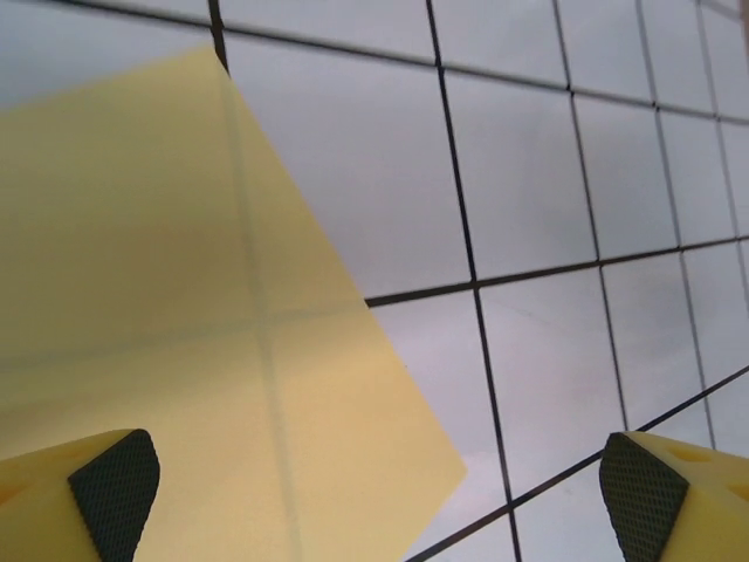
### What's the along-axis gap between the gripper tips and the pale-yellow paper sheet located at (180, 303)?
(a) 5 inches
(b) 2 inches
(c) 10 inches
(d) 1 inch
(b)

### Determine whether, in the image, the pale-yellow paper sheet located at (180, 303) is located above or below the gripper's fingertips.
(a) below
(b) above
(b)

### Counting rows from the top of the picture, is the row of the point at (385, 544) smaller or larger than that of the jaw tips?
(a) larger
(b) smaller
(a)

